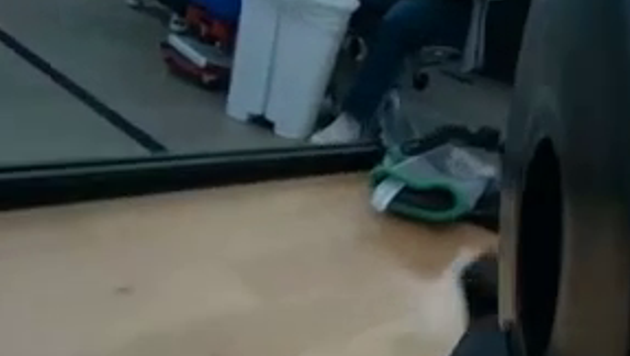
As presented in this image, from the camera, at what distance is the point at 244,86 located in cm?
299.2

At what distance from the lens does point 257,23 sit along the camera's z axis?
2.878 m

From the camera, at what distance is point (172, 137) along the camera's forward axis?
2.683 metres

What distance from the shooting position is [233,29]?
10.695 ft

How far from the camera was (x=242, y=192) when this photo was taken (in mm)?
507

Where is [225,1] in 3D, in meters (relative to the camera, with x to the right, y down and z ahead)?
(-0.365, -0.753, 3.271)

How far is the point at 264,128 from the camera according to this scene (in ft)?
9.896

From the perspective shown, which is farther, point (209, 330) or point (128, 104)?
point (128, 104)

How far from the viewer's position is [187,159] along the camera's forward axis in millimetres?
499

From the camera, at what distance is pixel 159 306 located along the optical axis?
1.185ft

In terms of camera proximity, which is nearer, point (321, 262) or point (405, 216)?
point (321, 262)

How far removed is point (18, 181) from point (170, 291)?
0.107m

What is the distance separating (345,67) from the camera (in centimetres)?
308.6

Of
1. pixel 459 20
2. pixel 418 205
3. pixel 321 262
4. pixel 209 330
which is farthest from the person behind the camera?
pixel 459 20

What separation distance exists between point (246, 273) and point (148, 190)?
0.098m

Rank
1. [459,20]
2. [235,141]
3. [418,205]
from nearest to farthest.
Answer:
[418,205], [235,141], [459,20]

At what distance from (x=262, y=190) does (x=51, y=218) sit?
0.146 metres

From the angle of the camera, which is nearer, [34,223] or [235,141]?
[34,223]

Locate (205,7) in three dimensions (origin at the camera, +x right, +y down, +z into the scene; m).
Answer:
(-0.470, -0.758, 3.436)

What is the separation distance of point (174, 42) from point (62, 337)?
129.26 inches

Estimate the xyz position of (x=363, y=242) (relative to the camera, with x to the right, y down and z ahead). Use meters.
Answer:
(0.033, 0.043, 0.476)

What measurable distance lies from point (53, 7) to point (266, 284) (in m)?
3.843

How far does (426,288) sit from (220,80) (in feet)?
9.751
